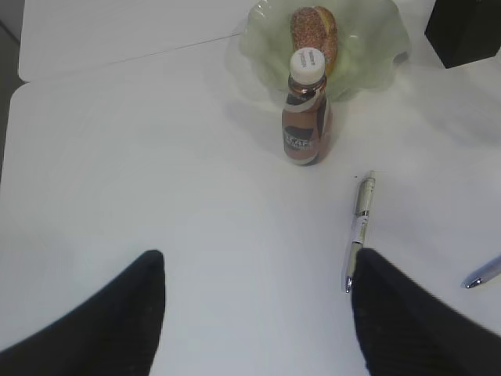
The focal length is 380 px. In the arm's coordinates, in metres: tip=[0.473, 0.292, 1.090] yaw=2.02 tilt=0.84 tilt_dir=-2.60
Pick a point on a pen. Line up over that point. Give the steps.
Pen: pixel (365, 188)
Spot straight below the gripper: (282, 344)
Gap right in the picture ≈ 0.103 m
Gap up in the picture ≈ 0.168 m
Picture right, in the arm's axes = (cos(yaw), sin(yaw)) = (cos(2.02), sin(2.02)) = (-0.434, 0.901)
Picture up, in the arm's axes = (-sin(yaw), cos(yaw)) = (-0.901, -0.434)
Move = gap right × picture right + gap up × picture up = 0.103 × (-0.434, 0.901) + 0.168 × (-0.901, -0.434) = (-0.196, 0.020) m
New position = tip + move = (0.473, 0.292) + (-0.196, 0.020) = (0.277, 0.312) m
Distance to move = √((-0.196)² + 0.020²) = 0.197 m
Already lined up (within 0.02 m)? 0.197 ≥ 0.02, so no
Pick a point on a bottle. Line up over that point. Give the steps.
Bottle: pixel (307, 115)
Spot straight below the gripper: (282, 344)
Gap right in the picture ≈ 0.033 m
Gap up in the picture ≈ 0.209 m
Picture right, in the arm's axes = (cos(yaw), sin(yaw)) = (cos(2.02), sin(2.02)) = (-0.434, 0.901)
Picture up, in the arm's axes = (-sin(yaw), cos(yaw)) = (-0.901, -0.434)
Move = gap right × picture right + gap up × picture up = 0.033 × (-0.434, 0.901) + 0.209 × (-0.901, -0.434) = (-0.203, -0.061) m
New position = tip + move = (0.473, 0.292) + (-0.203, -0.061) = (0.270, 0.231) m
Distance to move = √((-0.203)² + (-0.061)²) = 0.212 m
Already lined up (within 0.02 m)? 0.212 ≥ 0.02, so no
